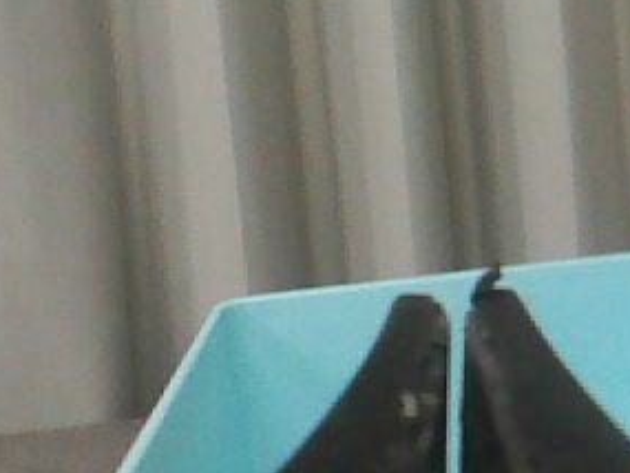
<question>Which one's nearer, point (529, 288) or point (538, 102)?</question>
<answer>Point (529, 288)</answer>
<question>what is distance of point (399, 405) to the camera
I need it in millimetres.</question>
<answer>87 mm</answer>
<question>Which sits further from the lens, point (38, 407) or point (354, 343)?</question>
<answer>Point (38, 407)</answer>
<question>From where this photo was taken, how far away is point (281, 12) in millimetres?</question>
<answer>676 mm</answer>
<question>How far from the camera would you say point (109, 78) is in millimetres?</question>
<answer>675 mm</answer>
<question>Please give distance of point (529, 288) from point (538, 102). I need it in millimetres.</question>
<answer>221 mm</answer>
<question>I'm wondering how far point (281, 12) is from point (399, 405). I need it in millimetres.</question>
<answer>609 mm</answer>
